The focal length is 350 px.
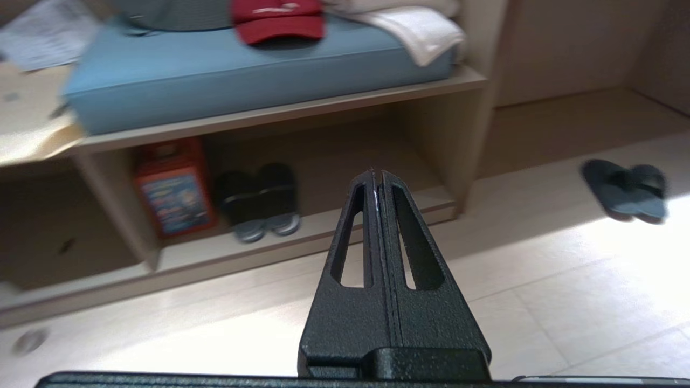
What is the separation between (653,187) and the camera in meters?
1.022

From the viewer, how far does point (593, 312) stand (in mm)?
792

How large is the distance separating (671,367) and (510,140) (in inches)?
32.08

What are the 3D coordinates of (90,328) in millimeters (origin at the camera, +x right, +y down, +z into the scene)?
(-574, 295, 774)

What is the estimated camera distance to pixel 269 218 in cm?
92.1

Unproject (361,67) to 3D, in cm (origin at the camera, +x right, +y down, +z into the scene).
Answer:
(3.1, -25.0, 67.2)

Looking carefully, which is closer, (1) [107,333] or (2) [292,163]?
(1) [107,333]

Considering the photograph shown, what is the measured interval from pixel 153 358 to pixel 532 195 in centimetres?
110.6

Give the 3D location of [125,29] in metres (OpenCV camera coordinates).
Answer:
(-0.450, -0.343, 0.706)

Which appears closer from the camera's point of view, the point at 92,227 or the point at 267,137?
the point at 92,227

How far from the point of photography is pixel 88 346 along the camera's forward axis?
746 mm

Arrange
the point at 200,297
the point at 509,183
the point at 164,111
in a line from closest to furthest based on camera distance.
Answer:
1. the point at 164,111
2. the point at 200,297
3. the point at 509,183

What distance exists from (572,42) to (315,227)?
1.175m

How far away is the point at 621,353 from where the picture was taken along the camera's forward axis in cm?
72.0

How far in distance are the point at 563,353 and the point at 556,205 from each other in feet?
1.616

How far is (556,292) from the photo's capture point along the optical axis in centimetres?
83.1

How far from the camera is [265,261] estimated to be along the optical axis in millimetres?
893

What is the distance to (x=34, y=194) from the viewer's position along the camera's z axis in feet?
3.376

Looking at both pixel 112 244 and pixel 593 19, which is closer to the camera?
pixel 112 244

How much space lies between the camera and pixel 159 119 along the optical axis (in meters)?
0.613

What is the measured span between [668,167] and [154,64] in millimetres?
1546

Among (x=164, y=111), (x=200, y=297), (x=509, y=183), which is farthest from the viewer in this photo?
(x=509, y=183)

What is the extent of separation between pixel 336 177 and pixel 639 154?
1081 millimetres
